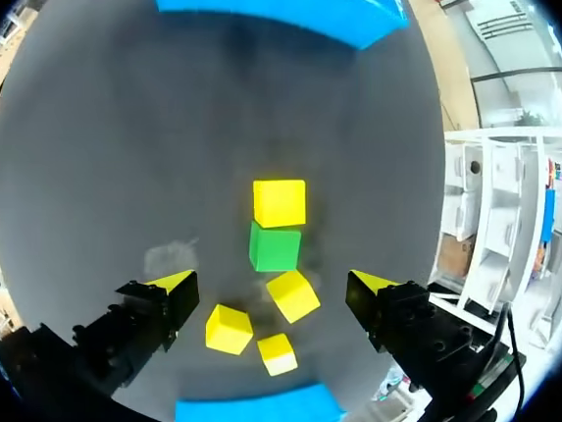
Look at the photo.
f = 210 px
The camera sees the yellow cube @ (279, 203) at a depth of 12.9 centimetres.
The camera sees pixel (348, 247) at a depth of 18.3 centimetres.
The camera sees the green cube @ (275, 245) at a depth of 13.4 centimetres.
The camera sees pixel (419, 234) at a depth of 21.3 centimetres.
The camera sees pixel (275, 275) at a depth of 16.7 centimetres.
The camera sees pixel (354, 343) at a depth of 21.4 centimetres.
